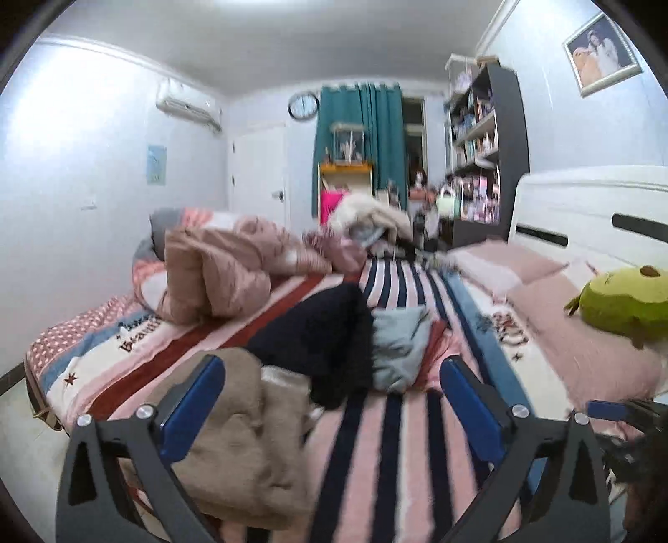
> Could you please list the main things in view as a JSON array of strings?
["bed", "striped bedding", "folded clothes", "pillows", "green plush toy", "headboard", "bookshelf", "curtain", "wall clock", "air conditioner", "door", "framed picture", "gripper"]
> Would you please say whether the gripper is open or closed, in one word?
Open
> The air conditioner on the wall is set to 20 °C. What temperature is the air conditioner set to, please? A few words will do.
It's set to 20 °C.
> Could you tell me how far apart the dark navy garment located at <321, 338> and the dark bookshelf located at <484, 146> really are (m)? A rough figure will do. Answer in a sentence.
They're about 2.01 metres apart.
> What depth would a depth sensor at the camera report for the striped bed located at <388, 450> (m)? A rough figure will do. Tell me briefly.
About 0.31 metres from the camera.
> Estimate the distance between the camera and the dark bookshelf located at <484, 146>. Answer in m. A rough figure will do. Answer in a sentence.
It's about 1.54 metres away.
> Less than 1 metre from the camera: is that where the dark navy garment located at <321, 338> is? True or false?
true
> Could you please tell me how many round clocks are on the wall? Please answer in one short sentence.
There is one round clock on the wall.
